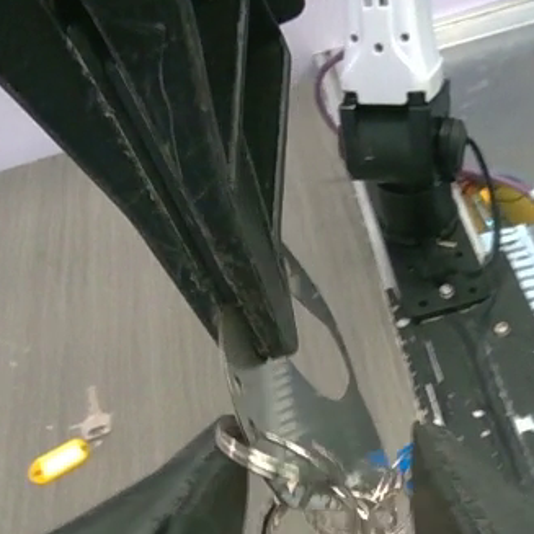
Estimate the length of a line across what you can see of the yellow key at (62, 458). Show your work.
Actual size ≈ 5.1 cm
Edges: (29, 479), (86, 444)
Size in pixels = √((86 - 29)² + (479 - 444)²) = 67 px
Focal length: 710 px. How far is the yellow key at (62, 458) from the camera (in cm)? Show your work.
Depth = focal length × actual size / size in pixels = 710 × 5.1 / 67 = 54.0 cm
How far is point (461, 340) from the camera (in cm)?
53.8
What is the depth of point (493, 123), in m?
0.678
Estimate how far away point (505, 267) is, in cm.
56.9
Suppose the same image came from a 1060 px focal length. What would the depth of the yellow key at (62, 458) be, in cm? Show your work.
Depth = focal length × actual size / size in pixels = 1060 × 5.1 / 67 = 80.7 cm
